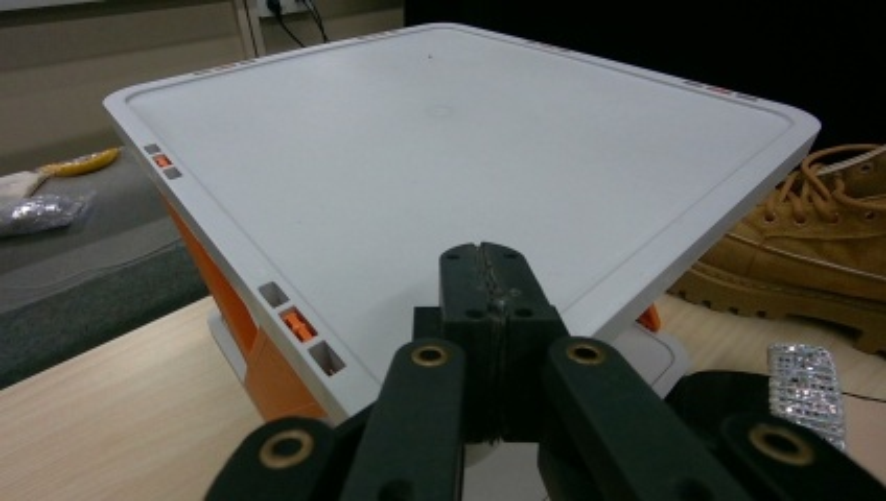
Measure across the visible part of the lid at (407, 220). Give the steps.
Physical span: about 19.4 cm
Edge pixels: (200, 238), (767, 190)
Span in pixels = sqrt((767 - 200)^2 + (238 - 190)^2) = 569 px
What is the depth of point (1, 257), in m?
1.388
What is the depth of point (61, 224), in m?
1.516
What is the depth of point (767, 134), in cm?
19.3
